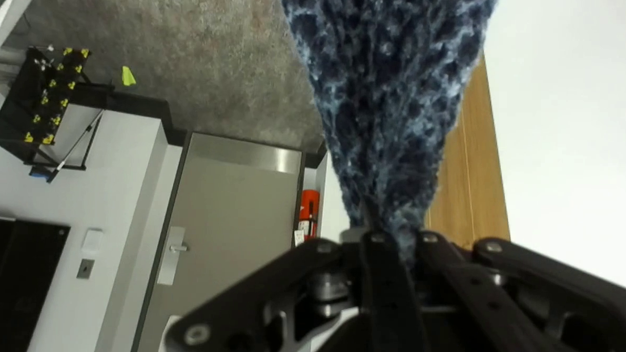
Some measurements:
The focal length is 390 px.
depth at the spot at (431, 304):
0.11 metres
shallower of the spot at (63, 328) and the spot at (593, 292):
the spot at (593, 292)
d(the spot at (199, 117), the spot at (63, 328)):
1.61 metres
